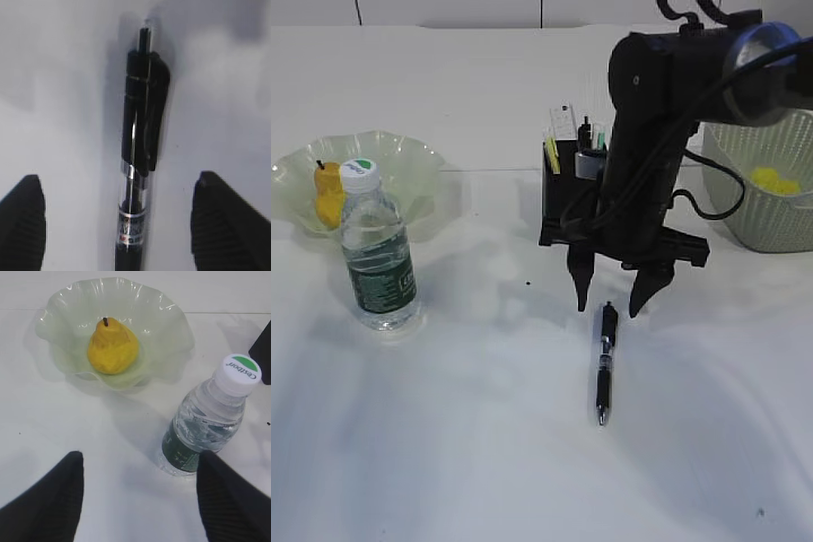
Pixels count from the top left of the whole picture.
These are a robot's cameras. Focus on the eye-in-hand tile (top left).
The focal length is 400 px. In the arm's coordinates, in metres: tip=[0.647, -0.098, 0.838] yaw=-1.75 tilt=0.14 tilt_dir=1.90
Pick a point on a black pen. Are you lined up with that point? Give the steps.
Black pen: at (137, 166)
Where the gripper would land: (124, 126)
Gap right in the picture ≈ 0.006 m
Gap up in the picture ≈ -0.016 m
Picture right, in the arm's axes = (cos(yaw), sin(yaw)) = (cos(-1.75), sin(-1.75)) = (-0.178, -0.984)
Picture up, in the arm's axes = (-sin(yaw), cos(yaw)) = (0.984, -0.178)
Move = gap right * picture right + gap up * picture up = 0.006 * (-0.178, -0.984) + (-0.016) * (0.984, -0.178) = (-0.017, -0.003) m
New position = tip + move = (0.647, -0.098) + (-0.017, -0.003) = (0.630, -0.101) m
Distance to move = sqrt((-0.017)^2 + (-0.003)^2) = 0.017 m
Lined up (within 0.02 m)? 0.017 < 0.02, so yes
